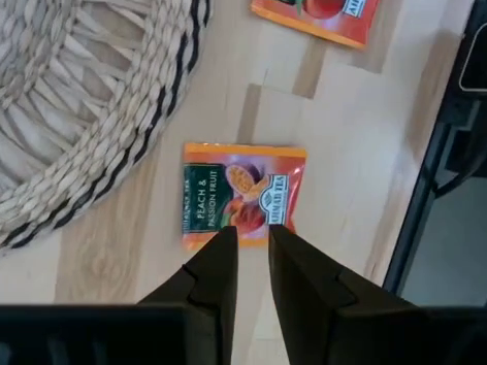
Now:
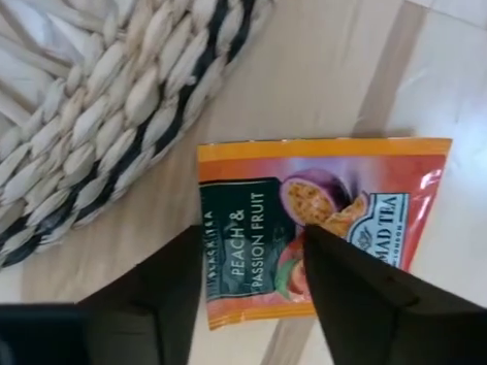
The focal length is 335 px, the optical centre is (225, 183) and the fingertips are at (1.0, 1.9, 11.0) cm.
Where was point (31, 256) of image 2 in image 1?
[69, 222]
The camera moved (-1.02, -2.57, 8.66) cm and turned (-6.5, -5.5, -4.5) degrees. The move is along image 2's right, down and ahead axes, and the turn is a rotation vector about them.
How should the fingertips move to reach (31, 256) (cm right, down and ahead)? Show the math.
Match in image 1: (69, 222)
Lens distortion: small
Corrected for the turn = (69, 222) rotated by (6.5, 5.5, 4.5) degrees = (106, 172)
Shift in y = 172 - 256 = -84 px
Pixels from centre = 172 - 183 = -11 px
Depth = (focal length · move down - pixels from centre · move ahead) / shift = (335 · (-2.57) - (-11) · 8.66) / (-84) = (-860.95 - (-95.26)) / (-84) = -765.69 / (-84) = 9.1 cm
Right of the camera = (x - centre x) · depth / focal length = (31 - 225) · 9.1 / 335 = -5.3 cm
Down from the camera = (y - centre y) · depth / focal length = (256 - 183) · 9.1 / 335 = 2.0 cm
From the fingertips = (right, down, depth) - fingertips = (-5.3, 2.0, 9.1) - (1.0, 1.9, 11.0) = (-6.3, 0.1, -1.9) cm
If I closed now, would that point be between the fingertips? no
